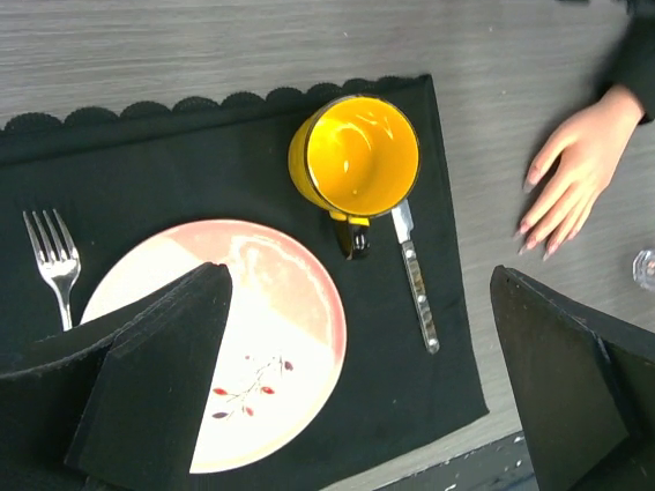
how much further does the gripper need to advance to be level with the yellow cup about 8.5 inches
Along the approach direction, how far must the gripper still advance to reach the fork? about 4.3 inches
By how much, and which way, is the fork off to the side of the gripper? left 9.0 inches
